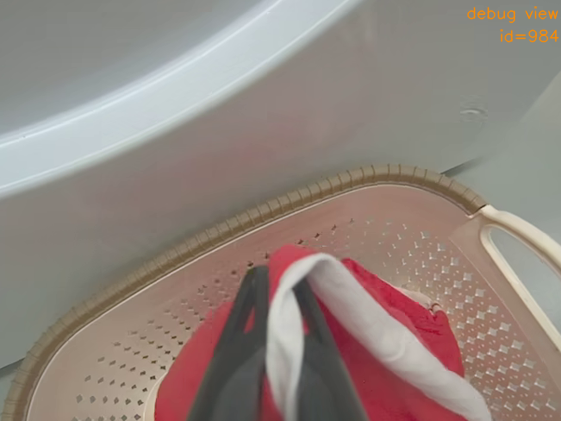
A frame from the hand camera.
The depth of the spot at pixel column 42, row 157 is 11.7 cm.
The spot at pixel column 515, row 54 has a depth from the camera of 16.9 cm.
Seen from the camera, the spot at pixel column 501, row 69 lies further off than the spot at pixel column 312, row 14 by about 6.1 cm.
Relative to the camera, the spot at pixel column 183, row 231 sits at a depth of 19.1 cm.
